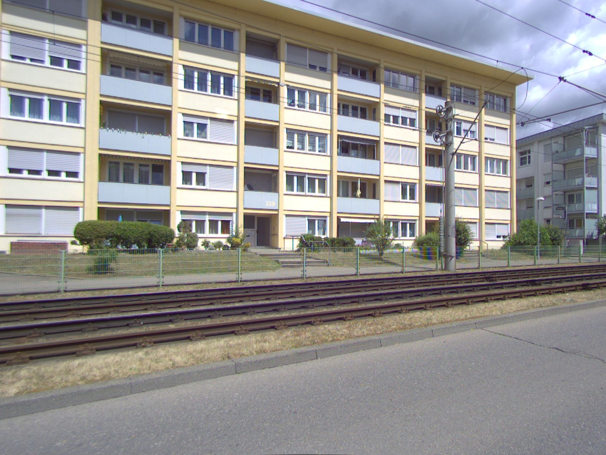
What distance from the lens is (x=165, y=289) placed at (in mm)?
10140

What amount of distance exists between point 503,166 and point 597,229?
16.2 metres

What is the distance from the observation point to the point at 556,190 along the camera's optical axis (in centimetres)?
4364

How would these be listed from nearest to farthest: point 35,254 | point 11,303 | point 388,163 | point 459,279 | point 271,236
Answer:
point 11,303 → point 459,279 → point 35,254 → point 271,236 → point 388,163

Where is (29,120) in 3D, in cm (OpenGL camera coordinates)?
(-1307, 489, -1812)

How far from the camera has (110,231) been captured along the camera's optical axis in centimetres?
1723

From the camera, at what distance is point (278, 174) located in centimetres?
2295

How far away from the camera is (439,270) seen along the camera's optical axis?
16713 mm

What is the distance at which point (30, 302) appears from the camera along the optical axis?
868cm

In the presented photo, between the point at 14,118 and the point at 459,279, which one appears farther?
the point at 14,118

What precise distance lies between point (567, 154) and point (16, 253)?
159ft

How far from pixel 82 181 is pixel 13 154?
3.06 m

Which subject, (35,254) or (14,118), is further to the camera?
(14,118)

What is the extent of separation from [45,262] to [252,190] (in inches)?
433

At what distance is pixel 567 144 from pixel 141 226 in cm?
4632

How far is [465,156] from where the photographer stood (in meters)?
30.1

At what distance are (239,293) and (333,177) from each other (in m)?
16.1

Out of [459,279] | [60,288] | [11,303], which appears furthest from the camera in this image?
[459,279]

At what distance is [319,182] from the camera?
25.0 metres

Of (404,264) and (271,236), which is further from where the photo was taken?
(271,236)

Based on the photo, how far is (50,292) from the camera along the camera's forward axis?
32.8ft

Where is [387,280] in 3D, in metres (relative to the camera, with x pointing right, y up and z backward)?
(2.71, -1.63, -11.95)

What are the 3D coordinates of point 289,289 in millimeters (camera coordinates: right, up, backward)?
(-358, -1658, -10308)
